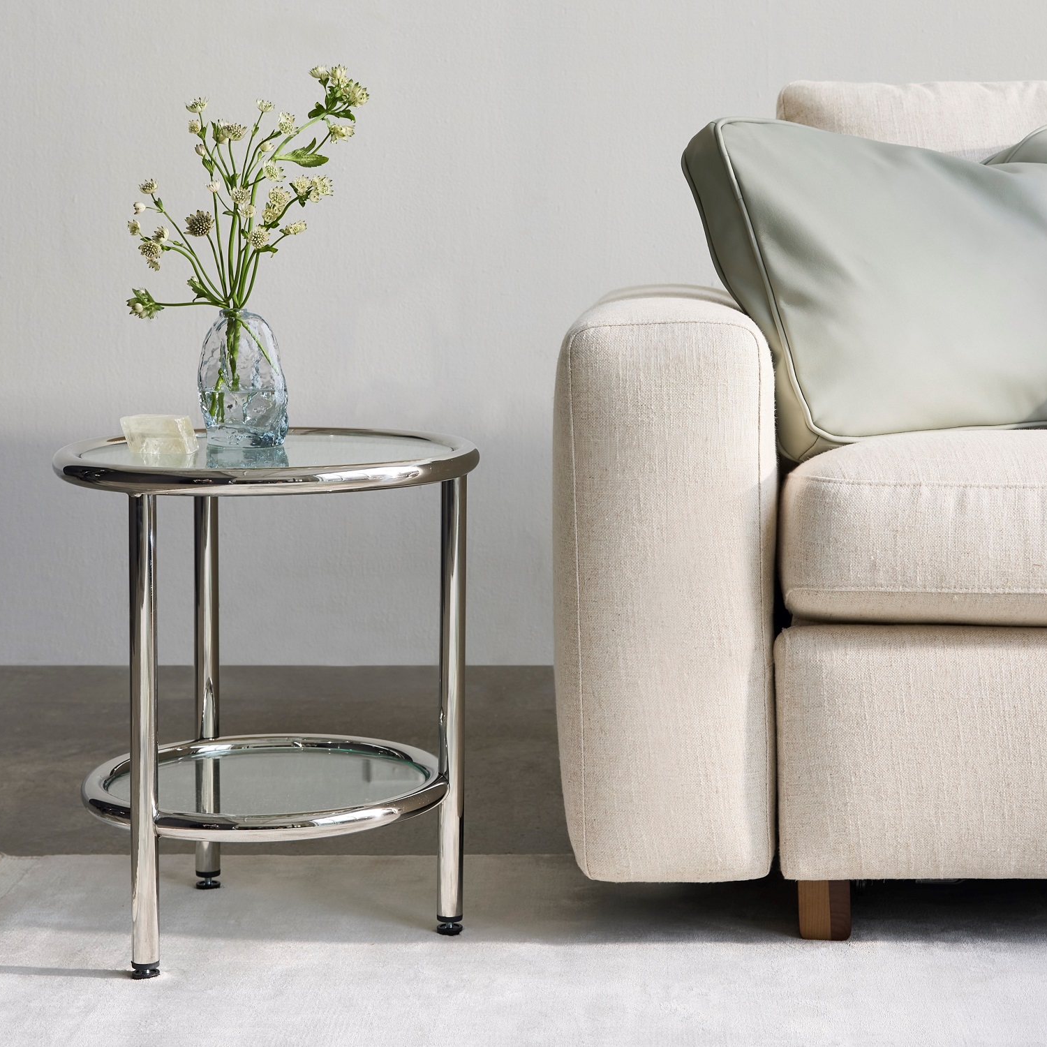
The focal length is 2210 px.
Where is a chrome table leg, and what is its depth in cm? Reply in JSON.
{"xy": [142, 733], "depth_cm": 210.4}
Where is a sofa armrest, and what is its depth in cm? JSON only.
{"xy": [665, 589], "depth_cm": 213.4}
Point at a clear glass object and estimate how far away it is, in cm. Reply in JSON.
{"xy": [278, 782], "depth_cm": 233.3}
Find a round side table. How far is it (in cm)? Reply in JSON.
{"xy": [270, 763], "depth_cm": 238.9}
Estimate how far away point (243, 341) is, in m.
2.265
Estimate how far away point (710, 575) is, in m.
2.134
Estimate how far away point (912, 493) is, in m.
2.097
